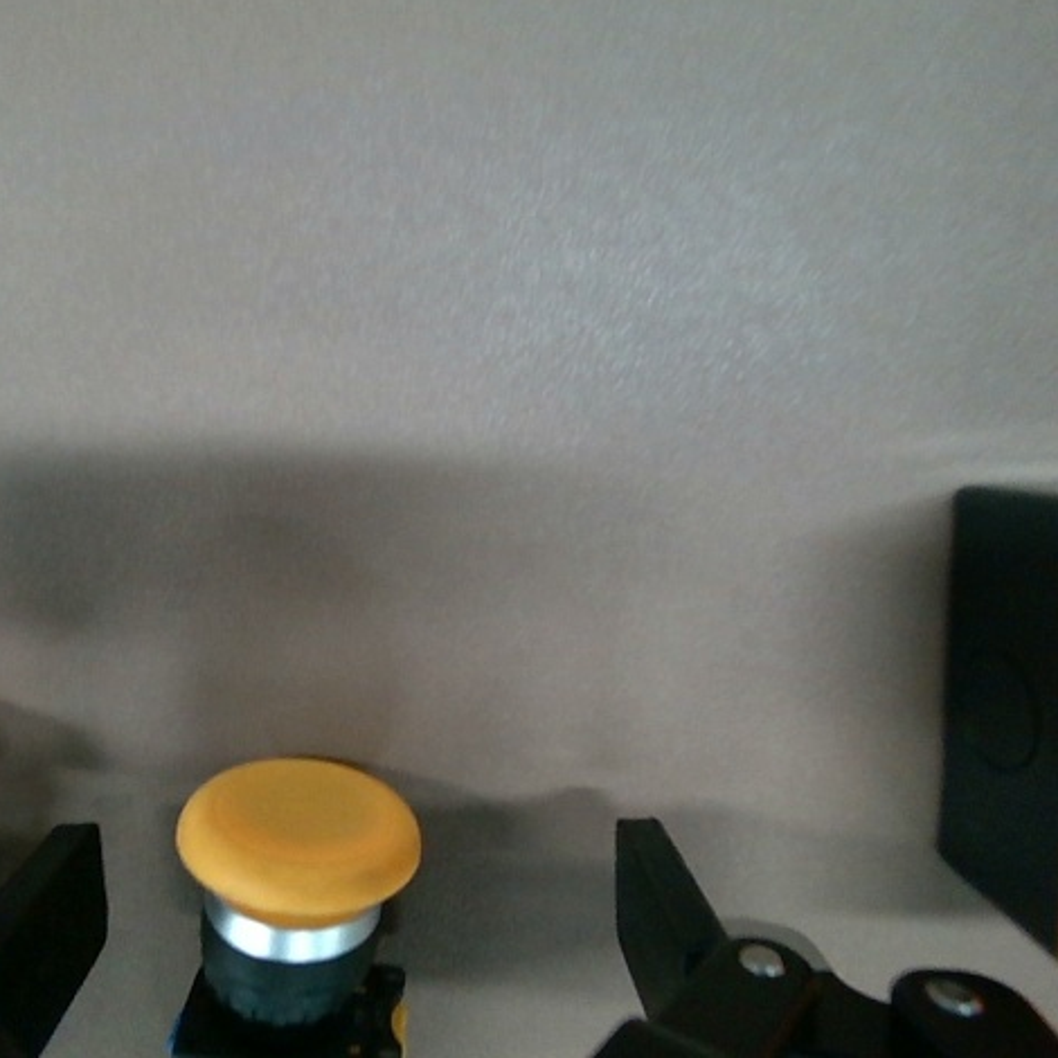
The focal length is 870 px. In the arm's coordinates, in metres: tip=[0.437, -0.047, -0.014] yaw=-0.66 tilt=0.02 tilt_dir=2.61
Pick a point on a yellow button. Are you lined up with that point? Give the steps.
Yellow button: pixel (305, 843)
Spot straight below the gripper: (359, 838)
Error right in the picture ≈ -0.006 m
Error up in the picture ≈ 0.014 m
Picture right, in the arm's axes = (cos(yaw), sin(yaw)) = (cos(-0.66), sin(-0.66)) = (0.790, -0.613)
Picture up, in the arm's axes = (-sin(yaw), cos(yaw)) = (0.613, 0.790)
Move = error right × picture right + error up × picture up = -0.006 × (0.790, -0.613) + 0.014 × (0.613, 0.790) = (0.004, 0.015) m
Goal = tip + move = (0.437, -0.047) + (0.004, 0.015) = (0.441, -0.032) m
Distance to move = √(0.004² + 0.015²) = 0.016 m
Lined up (within 0.02 m)? 0.016 < 0.02, so yes
